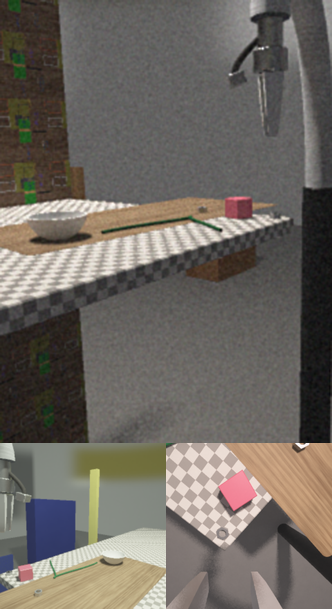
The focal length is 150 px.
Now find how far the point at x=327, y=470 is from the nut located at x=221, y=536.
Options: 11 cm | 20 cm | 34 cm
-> 20 cm
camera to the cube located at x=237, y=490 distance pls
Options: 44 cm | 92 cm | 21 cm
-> 21 cm
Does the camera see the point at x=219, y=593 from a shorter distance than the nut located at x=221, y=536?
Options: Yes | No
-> No
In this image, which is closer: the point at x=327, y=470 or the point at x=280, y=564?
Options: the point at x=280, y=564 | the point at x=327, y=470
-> the point at x=327, y=470
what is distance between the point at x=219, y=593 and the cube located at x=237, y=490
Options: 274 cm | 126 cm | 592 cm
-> 126 cm
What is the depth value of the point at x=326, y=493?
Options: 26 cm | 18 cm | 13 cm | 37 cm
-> 26 cm
